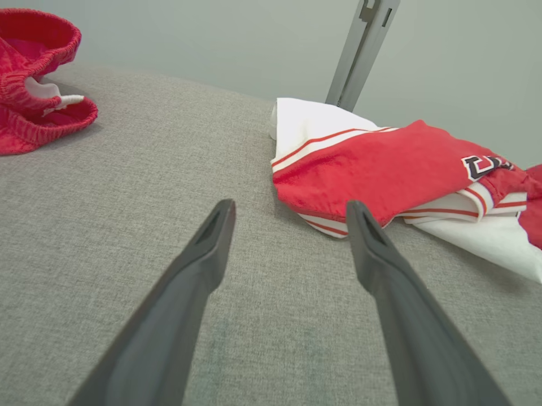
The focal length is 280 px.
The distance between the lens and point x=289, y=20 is 56.0 centimetres.
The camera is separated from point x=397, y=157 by 20.4 centimetres.
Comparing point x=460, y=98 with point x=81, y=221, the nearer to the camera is point x=81, y=221.
